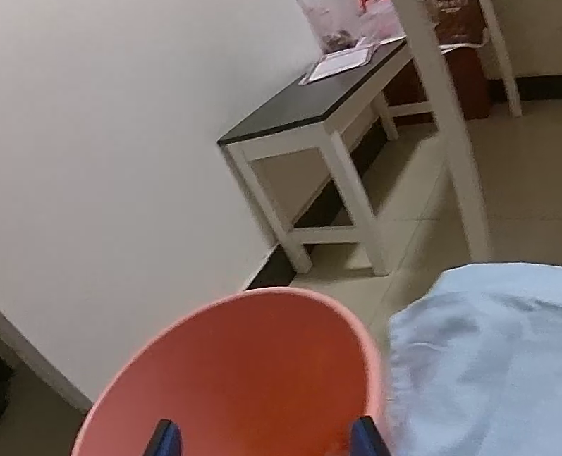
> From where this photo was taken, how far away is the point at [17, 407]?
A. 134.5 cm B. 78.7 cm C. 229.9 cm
A.
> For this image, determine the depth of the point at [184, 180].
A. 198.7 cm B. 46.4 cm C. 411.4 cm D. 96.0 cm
D.
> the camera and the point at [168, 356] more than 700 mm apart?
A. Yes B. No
B.
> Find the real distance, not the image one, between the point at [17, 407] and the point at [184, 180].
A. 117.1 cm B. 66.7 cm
A.
